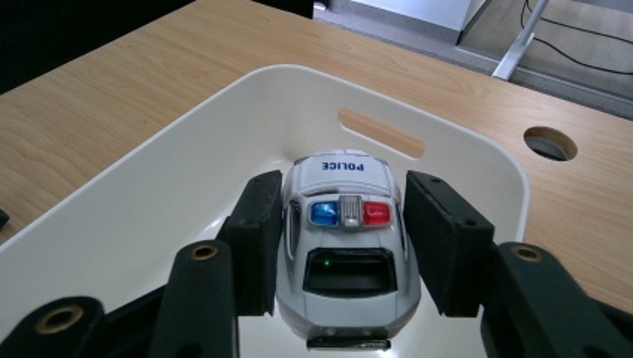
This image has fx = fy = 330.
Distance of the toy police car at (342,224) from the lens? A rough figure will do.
3 in
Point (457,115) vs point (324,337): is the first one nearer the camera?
no
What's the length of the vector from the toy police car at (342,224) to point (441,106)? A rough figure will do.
13 in
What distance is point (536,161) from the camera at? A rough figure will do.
12 in
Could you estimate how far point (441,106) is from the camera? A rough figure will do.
14 in
